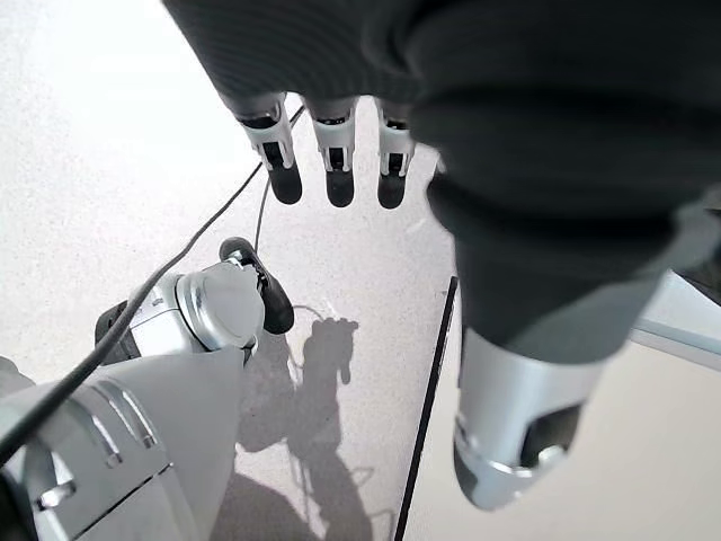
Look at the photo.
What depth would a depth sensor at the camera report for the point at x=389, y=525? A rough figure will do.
About 72 cm
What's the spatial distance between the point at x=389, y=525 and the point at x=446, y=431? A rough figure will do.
About 24 cm
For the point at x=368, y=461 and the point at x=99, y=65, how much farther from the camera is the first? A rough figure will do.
About 18 cm
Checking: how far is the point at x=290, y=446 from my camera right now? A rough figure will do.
About 66 cm
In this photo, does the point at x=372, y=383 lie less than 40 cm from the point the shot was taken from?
No
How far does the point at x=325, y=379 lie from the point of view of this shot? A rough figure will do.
About 67 cm
